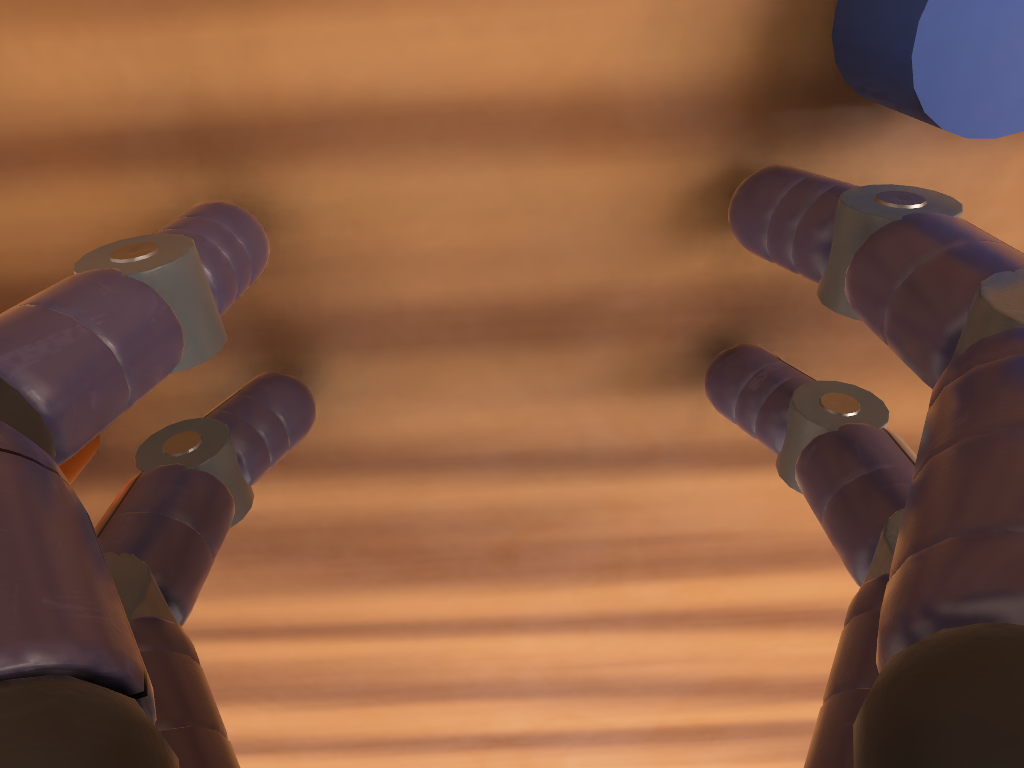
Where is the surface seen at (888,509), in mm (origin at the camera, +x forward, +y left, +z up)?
(112, -66, -22)

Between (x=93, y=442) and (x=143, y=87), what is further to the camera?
(x=93, y=442)

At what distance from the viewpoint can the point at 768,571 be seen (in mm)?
224

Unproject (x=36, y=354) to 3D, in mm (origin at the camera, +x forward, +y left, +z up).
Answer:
(87, 64, 4)

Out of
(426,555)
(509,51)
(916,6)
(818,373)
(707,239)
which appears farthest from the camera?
(426,555)

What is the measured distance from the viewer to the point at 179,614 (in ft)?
0.380

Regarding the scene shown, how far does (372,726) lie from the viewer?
27.4 cm

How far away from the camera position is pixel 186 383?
6.83 inches

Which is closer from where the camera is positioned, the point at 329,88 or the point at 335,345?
the point at 329,88

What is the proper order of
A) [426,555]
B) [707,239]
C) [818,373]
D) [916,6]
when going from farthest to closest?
[426,555] > [818,373] > [707,239] > [916,6]

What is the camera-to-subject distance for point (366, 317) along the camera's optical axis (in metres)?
0.164

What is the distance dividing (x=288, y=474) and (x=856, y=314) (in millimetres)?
156

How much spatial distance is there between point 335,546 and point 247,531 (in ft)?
0.092

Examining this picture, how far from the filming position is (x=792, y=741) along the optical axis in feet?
0.955

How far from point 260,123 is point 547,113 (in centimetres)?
6.1

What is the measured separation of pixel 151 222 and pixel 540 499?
0.129 m

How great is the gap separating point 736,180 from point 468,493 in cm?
11.6

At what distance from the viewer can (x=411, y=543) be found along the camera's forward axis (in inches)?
8.31

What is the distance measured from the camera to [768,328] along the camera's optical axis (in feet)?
0.554

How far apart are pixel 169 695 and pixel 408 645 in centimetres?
16.1

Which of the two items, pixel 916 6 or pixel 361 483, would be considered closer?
pixel 916 6

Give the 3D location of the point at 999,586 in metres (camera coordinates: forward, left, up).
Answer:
(0.047, -0.035, -0.015)

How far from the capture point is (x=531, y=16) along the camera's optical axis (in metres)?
0.127
